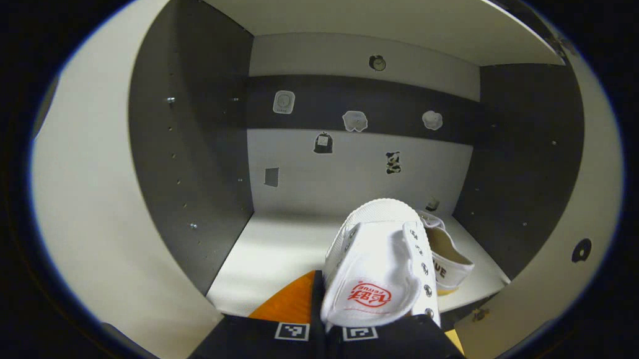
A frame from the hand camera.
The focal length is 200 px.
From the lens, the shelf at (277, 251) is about 326 millimetres away.
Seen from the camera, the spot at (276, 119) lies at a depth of 365 millimetres.
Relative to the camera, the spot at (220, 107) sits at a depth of 248 millimetres.
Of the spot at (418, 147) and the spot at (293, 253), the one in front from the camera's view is the spot at (293, 253).
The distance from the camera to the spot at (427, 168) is 392 millimetres.
